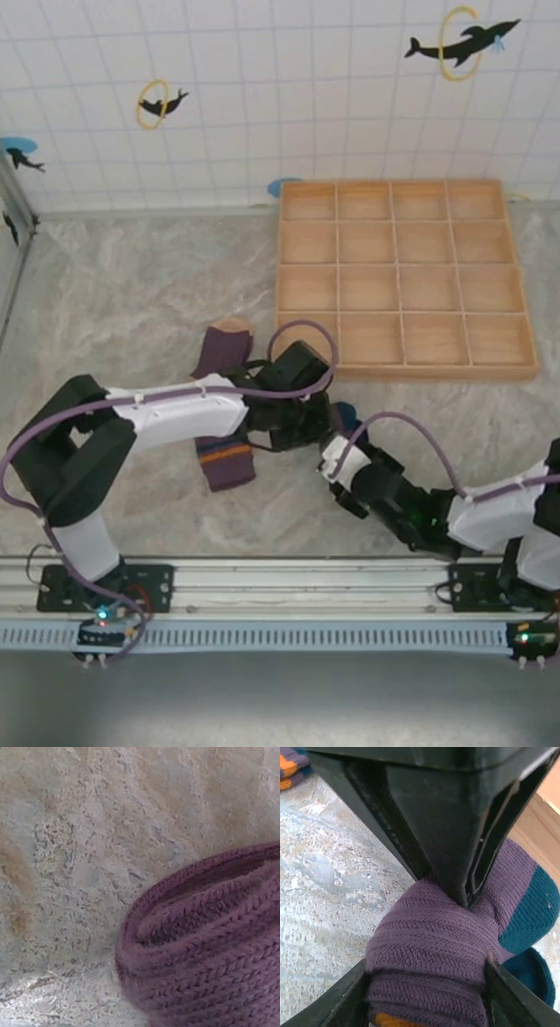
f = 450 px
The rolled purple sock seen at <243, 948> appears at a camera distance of 6 centimeters.
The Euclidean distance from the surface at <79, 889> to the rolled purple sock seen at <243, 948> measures 5 centimeters.
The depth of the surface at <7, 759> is 9 centimeters.
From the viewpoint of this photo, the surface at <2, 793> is 10 centimeters away.
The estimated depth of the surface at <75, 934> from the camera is 11 centimeters.
